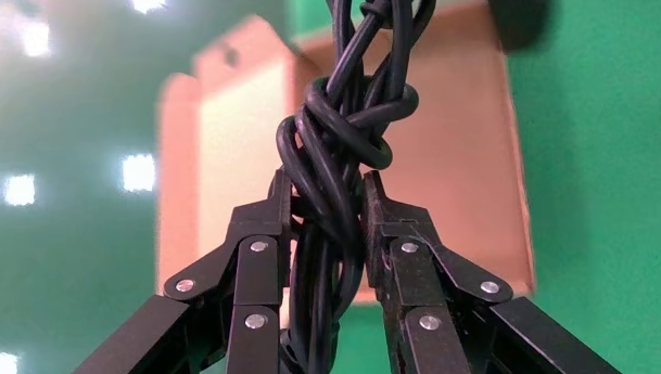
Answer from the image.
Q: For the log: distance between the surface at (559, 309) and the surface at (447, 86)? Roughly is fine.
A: 21 centimeters
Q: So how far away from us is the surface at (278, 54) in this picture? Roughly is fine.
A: 47 centimeters
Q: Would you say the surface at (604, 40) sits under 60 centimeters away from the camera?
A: Yes
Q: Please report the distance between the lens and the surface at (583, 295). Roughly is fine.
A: 37 centimeters
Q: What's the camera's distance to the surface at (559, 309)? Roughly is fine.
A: 37 centimeters
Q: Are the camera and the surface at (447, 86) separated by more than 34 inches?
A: No
